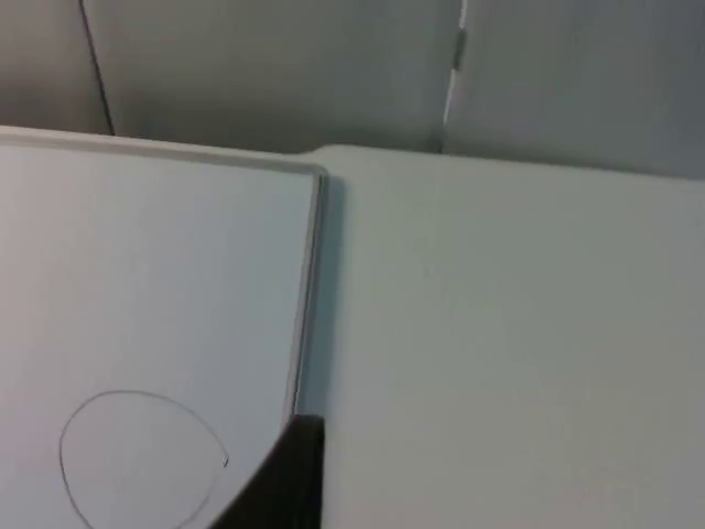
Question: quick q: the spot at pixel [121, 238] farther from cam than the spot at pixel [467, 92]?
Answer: no

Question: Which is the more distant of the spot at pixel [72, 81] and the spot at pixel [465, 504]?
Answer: the spot at pixel [72, 81]

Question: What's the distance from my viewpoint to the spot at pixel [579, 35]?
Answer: about 26.8 inches

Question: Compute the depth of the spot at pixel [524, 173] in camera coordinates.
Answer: about 29.0 inches

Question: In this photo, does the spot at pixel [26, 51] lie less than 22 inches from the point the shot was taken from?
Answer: no

